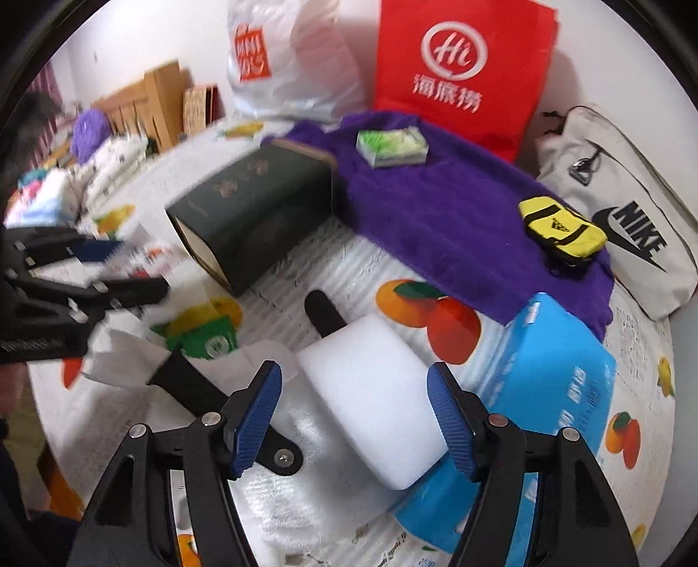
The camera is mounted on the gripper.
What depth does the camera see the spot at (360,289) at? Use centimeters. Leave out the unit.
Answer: 20.0
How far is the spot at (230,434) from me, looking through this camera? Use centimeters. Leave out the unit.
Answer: 6.5
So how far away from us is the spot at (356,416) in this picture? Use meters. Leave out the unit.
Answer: 0.110
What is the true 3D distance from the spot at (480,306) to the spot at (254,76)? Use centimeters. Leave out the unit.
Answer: 42.8
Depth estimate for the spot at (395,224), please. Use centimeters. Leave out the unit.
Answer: 19.6
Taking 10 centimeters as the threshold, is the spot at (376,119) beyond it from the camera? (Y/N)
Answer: Y
